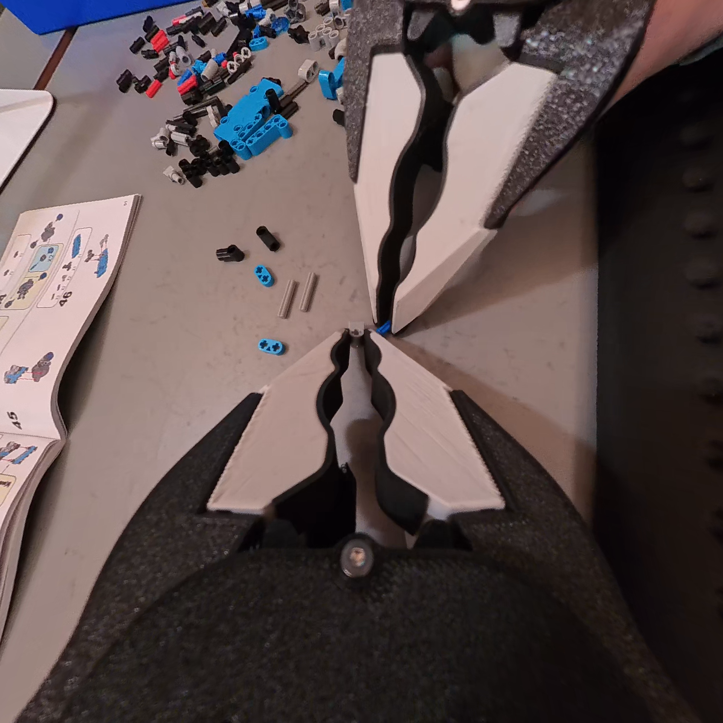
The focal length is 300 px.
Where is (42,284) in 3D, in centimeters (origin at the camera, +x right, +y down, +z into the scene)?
(-23.9, -5.7, 22.7)

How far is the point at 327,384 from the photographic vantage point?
0.321 ft

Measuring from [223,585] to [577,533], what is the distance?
0.07 meters

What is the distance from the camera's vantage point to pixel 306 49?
235 mm

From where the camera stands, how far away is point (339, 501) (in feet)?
0.47

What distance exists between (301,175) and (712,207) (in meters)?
0.21

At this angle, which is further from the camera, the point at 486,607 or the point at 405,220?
the point at 405,220

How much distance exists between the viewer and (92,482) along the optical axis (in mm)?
177

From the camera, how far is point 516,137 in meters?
0.09

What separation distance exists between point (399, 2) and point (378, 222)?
0.07 m

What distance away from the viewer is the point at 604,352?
0.13 metres

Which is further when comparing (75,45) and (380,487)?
(75,45)

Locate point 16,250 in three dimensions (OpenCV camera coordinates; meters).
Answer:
(-0.284, -0.091, 0.250)

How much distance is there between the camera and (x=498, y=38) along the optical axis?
0.283 ft

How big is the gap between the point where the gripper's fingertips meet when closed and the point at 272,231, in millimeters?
100

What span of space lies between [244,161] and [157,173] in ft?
0.26

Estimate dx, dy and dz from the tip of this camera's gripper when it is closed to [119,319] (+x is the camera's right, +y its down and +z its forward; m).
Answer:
(-0.165, -0.014, 0.054)

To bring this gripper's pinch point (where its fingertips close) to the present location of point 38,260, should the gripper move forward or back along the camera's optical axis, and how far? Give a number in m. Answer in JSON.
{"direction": "forward", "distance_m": 0.087}

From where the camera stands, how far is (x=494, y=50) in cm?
10.1

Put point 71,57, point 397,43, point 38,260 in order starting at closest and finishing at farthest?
1. point 397,43
2. point 38,260
3. point 71,57

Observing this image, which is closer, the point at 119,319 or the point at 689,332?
the point at 689,332

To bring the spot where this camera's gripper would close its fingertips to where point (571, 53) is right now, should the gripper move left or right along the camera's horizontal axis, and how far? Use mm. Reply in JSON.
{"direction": "right", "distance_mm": 54}

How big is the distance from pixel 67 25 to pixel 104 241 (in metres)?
0.33

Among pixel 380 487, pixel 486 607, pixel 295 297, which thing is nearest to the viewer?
pixel 486 607

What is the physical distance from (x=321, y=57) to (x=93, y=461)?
1.052 feet

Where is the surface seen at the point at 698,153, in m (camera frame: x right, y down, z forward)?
(0.140, -0.087, 0.126)

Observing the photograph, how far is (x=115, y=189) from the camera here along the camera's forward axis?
24.5cm
